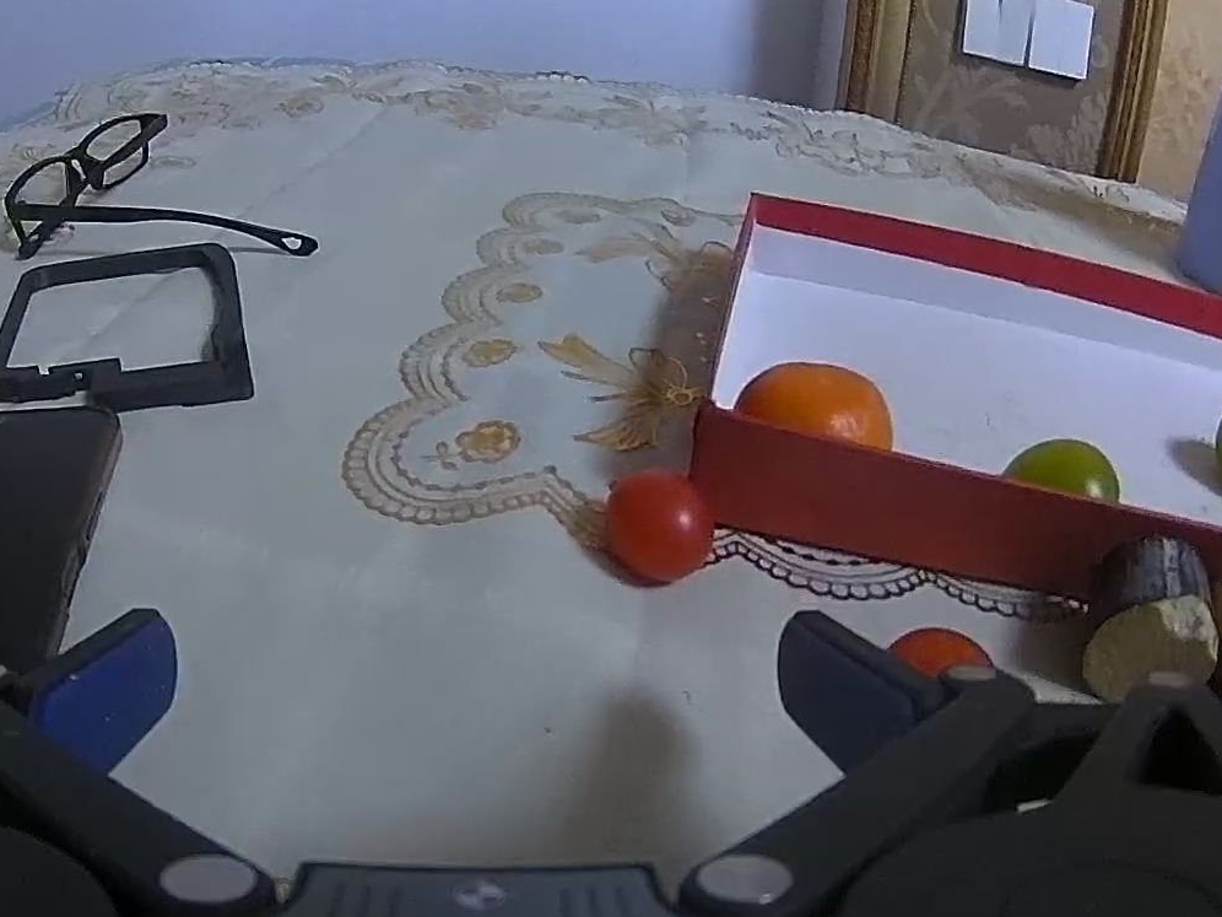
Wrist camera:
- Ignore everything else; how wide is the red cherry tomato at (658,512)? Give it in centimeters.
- 2.6 centimeters
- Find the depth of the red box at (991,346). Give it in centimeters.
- 33.2 centimeters
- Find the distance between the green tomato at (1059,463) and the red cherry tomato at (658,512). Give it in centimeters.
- 11.4 centimeters
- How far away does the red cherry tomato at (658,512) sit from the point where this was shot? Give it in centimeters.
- 21.2 centimeters
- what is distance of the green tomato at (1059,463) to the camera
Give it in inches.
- 8.3 inches
